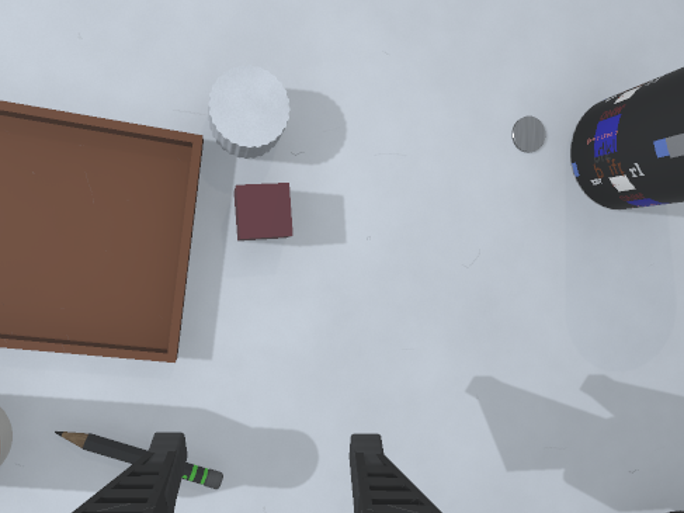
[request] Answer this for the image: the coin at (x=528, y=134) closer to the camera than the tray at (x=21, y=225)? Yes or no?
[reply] no
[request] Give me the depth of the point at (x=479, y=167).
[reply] 29.9 cm
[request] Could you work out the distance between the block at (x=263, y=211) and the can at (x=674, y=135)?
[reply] 19.1 cm
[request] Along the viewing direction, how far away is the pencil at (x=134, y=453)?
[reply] 24.2 cm
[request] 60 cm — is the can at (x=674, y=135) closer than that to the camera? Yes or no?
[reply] yes
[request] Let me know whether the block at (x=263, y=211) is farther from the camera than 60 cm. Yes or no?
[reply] no
